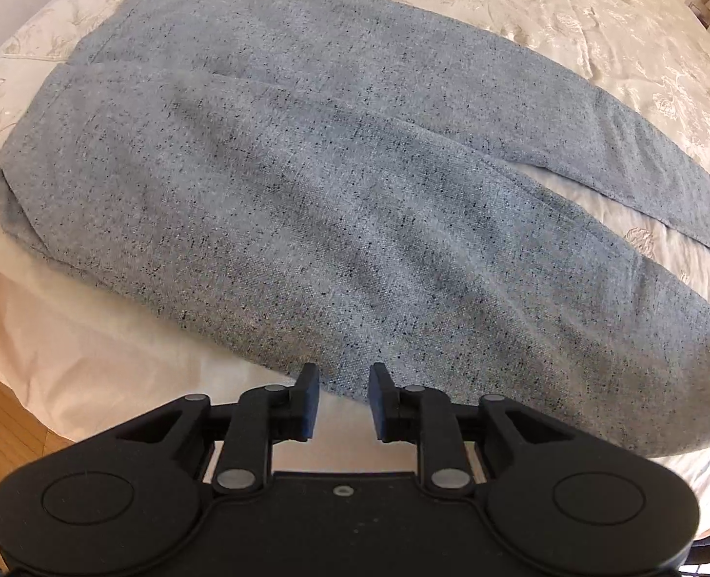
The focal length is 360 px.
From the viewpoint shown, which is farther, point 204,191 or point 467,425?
point 204,191

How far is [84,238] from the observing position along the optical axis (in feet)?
0.64

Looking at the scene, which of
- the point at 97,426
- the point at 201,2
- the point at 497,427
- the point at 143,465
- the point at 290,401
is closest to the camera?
the point at 143,465

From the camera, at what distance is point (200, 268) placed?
0.650 ft

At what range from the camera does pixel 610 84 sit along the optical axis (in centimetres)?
32.1

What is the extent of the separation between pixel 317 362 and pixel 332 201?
0.10 meters

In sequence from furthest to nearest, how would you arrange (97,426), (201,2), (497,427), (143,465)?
(201,2) → (97,426) → (497,427) → (143,465)

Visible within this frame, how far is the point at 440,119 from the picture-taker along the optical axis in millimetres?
258

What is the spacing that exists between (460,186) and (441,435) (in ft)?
0.64

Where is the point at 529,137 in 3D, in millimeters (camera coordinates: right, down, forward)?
(150, -129, 266)

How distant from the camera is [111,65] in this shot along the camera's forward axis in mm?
244

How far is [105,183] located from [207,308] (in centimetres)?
13.1

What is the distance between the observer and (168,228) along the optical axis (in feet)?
0.66

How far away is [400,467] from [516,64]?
0.38 m

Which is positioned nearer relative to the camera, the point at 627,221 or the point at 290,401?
the point at 290,401

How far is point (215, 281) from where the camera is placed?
0.646 feet

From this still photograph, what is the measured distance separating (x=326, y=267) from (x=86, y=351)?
0.570ft

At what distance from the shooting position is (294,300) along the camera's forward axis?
0.648ft

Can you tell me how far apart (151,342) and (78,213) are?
112mm

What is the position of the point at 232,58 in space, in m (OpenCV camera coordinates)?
(-0.107, -0.203, 0.260)

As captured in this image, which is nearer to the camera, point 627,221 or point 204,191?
point 204,191

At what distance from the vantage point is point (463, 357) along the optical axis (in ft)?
0.67

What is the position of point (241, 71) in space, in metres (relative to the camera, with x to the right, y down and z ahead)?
(-0.095, -0.184, 0.256)
